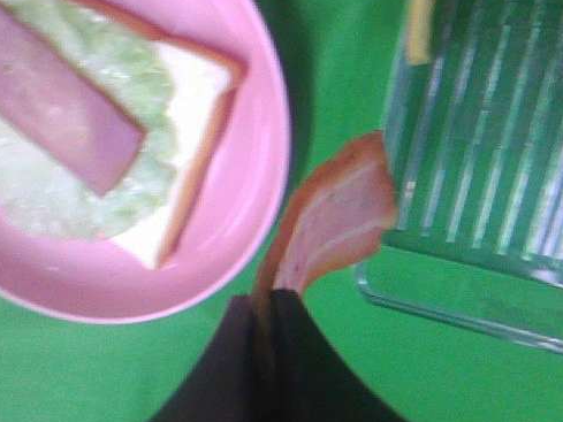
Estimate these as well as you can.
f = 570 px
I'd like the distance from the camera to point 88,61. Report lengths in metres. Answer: 0.242
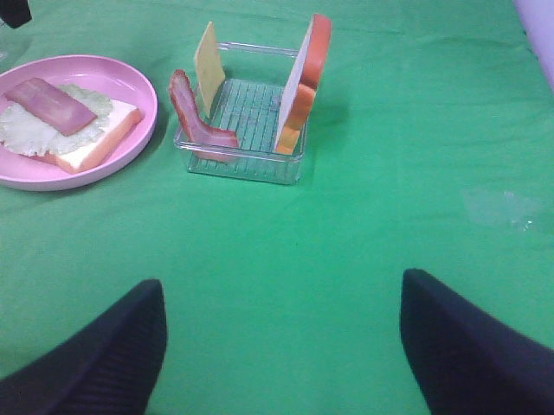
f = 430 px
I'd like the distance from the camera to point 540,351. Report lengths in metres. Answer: 0.078
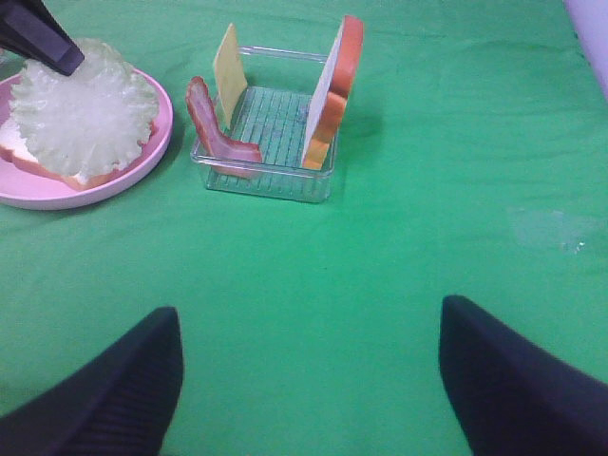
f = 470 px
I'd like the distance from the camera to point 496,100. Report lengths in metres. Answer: 0.588
